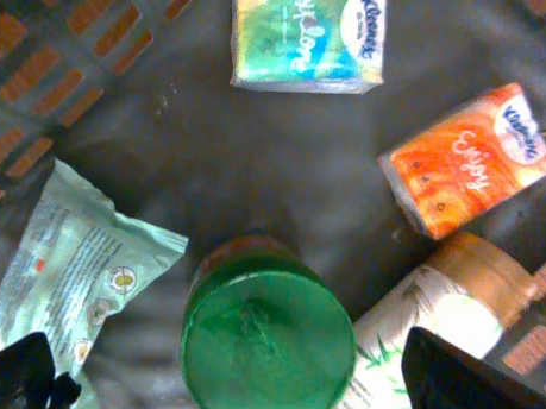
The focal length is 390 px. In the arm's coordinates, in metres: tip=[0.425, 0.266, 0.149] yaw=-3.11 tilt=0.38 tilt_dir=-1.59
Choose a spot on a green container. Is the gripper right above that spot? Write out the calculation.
Green container: at (268, 333)
Going straight down, the gripper lands at: (225, 297)
Offset right in the image ≈ 0.017 m
Offset up in the image ≈ -0.013 m
Image right, in the arm's axes = (cos(yaw), sin(yaw)) = (cos(-3.11), sin(-3.11)) = (-1.000, -0.032)
Image up, in the arm's axes = (-sin(yaw), cos(yaw)) = (0.032, -1.000)
Move = offset right × image right + offset up × image up = 0.017 × (-1.000, -0.032) + (-0.013) × (0.032, -1.000) = (-0.017, 0.012) m
New position = tip + move = (0.425, 0.266) + (-0.017, 0.012) = (0.408, 0.278) m
Distance to move = √((-0.017)² + 0.012²) = 0.021 m
Lined up (within 0.02 m)? 0.021 ≥ 0.02, so no
